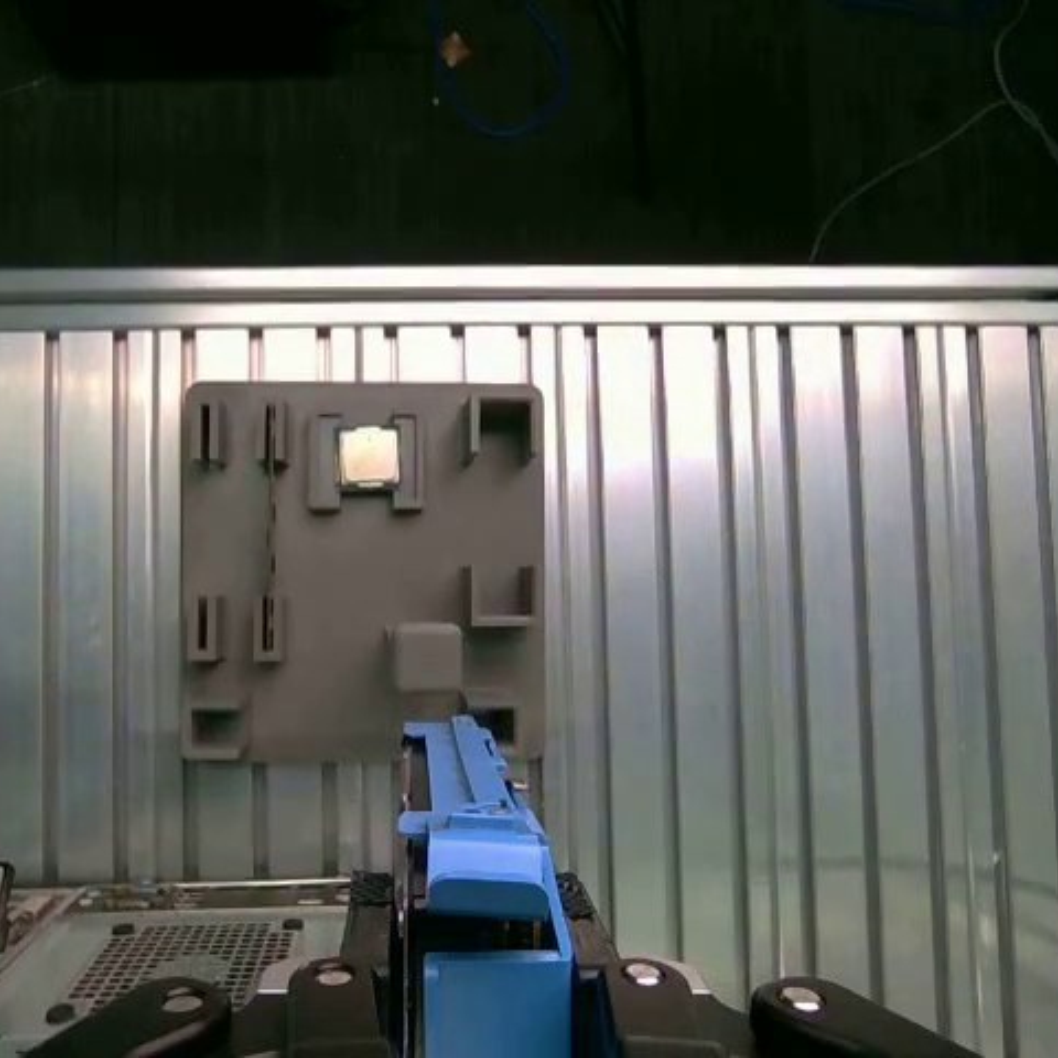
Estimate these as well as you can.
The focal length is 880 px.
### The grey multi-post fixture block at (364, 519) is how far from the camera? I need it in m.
0.499

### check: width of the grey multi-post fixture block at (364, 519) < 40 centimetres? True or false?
True.

